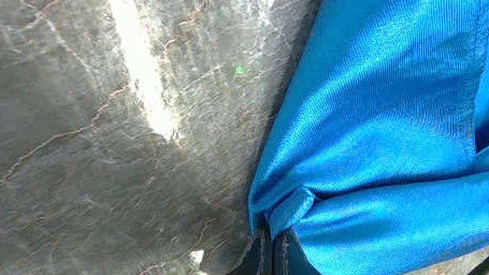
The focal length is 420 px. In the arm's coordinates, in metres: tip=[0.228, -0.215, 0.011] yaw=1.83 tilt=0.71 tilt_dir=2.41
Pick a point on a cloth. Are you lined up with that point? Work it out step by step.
Cloth: pixel (456, 70)
Spot straight below the gripper: (265, 229)
Offset right in the picture: about 0.081 m
Offset up in the picture: about 0.049 m
Picture right, in the arm's axes = (cos(yaw), sin(yaw)) = (cos(1.83), sin(1.83)) = (-0.256, 0.967)
Picture up, in the arm's axes = (-sin(yaw), cos(yaw)) = (-0.967, -0.256)
Move = offset right * picture right + offset up * picture up = 0.081 * (-0.256, 0.967) + 0.049 * (-0.967, -0.256) = (-0.068, 0.066) m
Target = tip + move = (0.228, -0.215) + (-0.068, 0.066) = (0.160, -0.149) m
Length of the move = sqrt((-0.068)^2 + 0.066^2) = 0.095 m
Lined up (within 0.02 m)? 0.095 >= 0.02, so no
